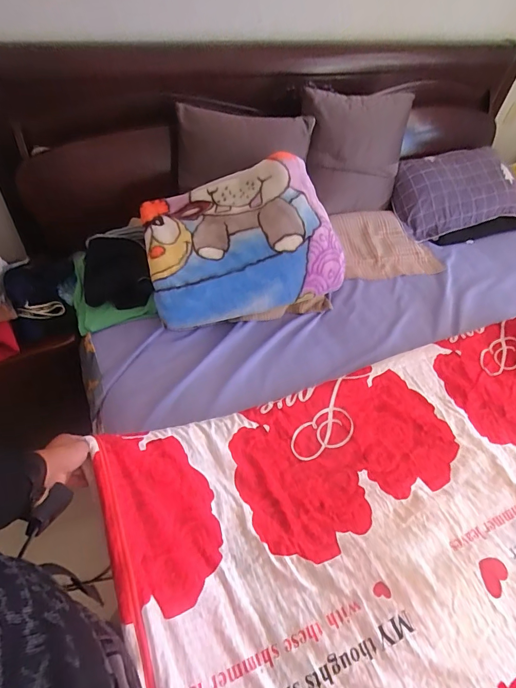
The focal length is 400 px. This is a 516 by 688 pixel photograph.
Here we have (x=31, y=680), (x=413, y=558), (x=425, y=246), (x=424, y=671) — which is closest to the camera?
(x=31, y=680)

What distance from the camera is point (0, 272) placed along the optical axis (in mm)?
1076

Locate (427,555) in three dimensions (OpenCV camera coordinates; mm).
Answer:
(313, 392, 733)

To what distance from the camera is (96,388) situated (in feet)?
3.385

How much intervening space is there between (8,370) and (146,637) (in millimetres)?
803

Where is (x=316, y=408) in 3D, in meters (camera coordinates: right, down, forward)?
(0.136, 0.151, 0.928)

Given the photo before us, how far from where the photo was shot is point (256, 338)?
42.94 inches

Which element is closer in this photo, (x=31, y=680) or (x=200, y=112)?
(x=31, y=680)

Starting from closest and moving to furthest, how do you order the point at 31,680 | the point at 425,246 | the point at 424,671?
the point at 31,680, the point at 424,671, the point at 425,246

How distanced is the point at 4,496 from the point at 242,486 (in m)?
0.419

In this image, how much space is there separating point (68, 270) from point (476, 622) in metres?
1.243

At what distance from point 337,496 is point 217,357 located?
438 millimetres

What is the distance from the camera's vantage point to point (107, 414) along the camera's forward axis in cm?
100.5

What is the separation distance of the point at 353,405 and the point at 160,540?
20.49 inches

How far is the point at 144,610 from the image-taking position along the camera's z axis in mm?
603

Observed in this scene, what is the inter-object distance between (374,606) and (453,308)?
0.887 meters

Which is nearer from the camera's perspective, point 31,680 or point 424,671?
point 31,680

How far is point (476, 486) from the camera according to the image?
845 millimetres

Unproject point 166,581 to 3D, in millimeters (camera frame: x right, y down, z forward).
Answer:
(-148, 385, 644)

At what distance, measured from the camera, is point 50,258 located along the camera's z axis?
1180 mm

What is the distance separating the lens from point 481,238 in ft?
5.161

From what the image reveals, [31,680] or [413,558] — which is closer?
[31,680]

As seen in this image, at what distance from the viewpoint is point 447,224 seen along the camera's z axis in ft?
5.004
